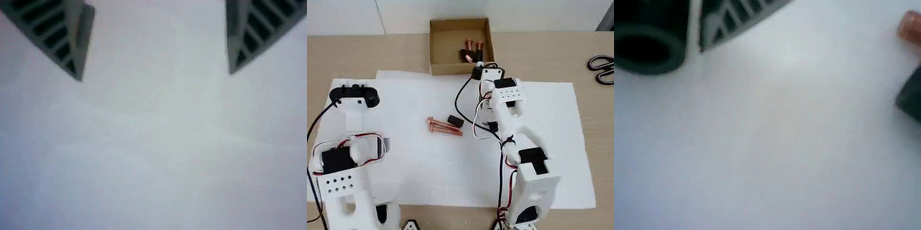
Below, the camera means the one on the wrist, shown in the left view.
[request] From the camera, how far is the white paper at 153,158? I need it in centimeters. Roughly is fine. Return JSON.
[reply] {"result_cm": 22}
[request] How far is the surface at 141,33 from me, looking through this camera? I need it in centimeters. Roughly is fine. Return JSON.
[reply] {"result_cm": 21}
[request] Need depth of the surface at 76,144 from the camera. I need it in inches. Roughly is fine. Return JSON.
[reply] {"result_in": 9}
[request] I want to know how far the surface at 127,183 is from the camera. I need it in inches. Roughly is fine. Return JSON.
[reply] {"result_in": 9}
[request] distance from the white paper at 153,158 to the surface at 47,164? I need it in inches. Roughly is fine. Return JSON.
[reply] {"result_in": 4}
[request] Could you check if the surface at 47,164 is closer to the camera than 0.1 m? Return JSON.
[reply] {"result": false}
